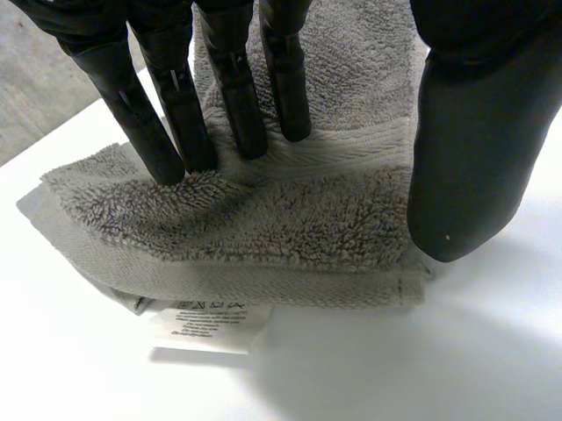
Measured from the camera, the point at 486,400 is 0.188 metres away.
Relative to the camera, the point at 69,311 sits at a depth of 0.313 metres.
The camera is separated from the point at 81,336 by 0.290 metres.
The range from the camera to the point at 314,359 is 0.227 metres.
